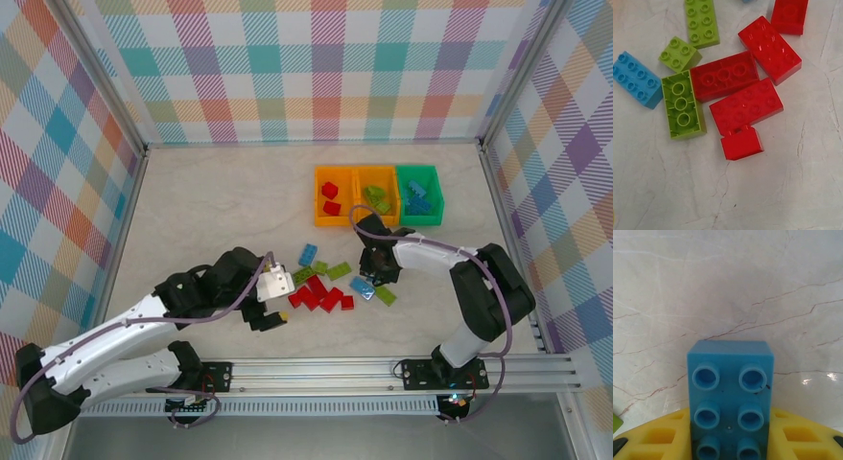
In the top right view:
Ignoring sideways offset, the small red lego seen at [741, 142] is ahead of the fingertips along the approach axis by 12.1 centimetres.
